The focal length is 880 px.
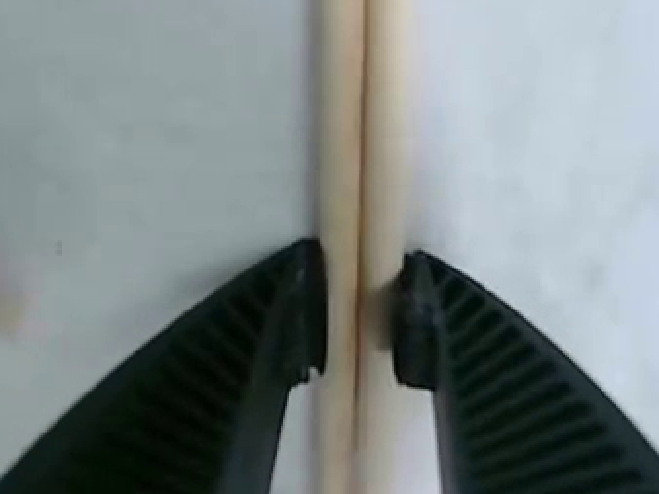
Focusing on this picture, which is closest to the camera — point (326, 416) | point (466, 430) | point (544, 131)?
point (466, 430)

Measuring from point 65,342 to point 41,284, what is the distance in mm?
10

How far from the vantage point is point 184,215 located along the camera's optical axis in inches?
5.04

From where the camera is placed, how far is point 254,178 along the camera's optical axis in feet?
0.412

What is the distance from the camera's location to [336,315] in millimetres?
133

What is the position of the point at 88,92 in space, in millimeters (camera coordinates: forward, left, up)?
(120, 33, 21)

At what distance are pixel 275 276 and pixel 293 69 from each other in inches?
1.14

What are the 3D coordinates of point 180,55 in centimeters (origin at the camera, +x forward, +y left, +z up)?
(11.8, 2.0, 2.6)

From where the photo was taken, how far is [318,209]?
12.8cm

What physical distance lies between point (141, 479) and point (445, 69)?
63 mm

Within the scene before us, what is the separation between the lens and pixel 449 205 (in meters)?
0.127

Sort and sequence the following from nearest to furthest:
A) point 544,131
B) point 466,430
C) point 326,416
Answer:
1. point 466,430
2. point 544,131
3. point 326,416

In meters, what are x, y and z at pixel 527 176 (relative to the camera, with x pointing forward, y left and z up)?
(0.123, -0.028, 0.010)

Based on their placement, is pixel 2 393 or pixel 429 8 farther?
pixel 2 393

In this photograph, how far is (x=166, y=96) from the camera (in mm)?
120

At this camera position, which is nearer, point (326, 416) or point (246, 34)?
point (246, 34)

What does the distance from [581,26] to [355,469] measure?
79 mm

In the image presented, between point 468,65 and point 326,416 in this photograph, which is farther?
point 326,416

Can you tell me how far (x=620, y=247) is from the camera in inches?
4.98

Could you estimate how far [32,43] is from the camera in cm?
11.7

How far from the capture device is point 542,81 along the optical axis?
0.382ft

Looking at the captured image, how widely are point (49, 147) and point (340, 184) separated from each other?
4.0 cm
